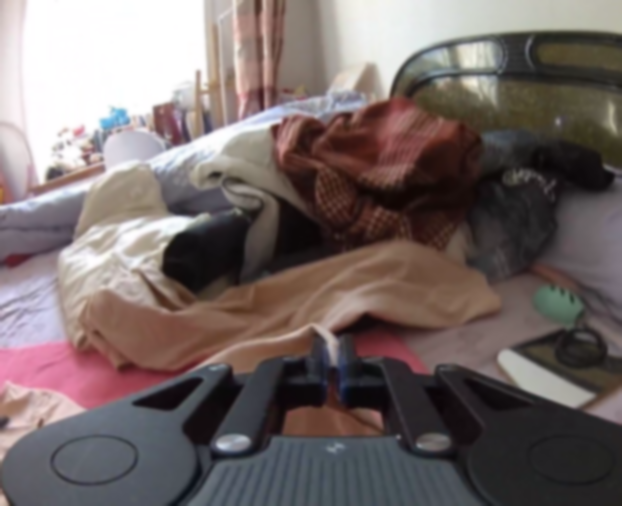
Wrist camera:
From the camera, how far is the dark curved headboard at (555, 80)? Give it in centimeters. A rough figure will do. 64
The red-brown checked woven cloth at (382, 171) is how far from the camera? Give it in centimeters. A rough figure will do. 54
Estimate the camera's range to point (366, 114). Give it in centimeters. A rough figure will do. 67
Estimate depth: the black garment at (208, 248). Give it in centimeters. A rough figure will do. 47
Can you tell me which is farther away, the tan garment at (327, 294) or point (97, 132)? point (97, 132)
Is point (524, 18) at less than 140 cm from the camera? Yes
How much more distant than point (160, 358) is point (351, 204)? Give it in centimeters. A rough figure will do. 13
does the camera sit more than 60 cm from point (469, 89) Yes
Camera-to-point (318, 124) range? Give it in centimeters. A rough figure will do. 65
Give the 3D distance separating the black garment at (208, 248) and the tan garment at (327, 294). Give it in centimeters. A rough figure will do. 18
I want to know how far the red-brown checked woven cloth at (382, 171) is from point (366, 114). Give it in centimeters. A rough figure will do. 21
